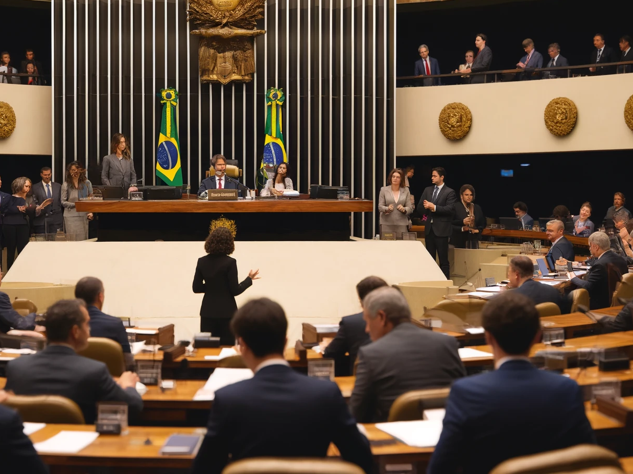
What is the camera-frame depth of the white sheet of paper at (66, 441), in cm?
296.7
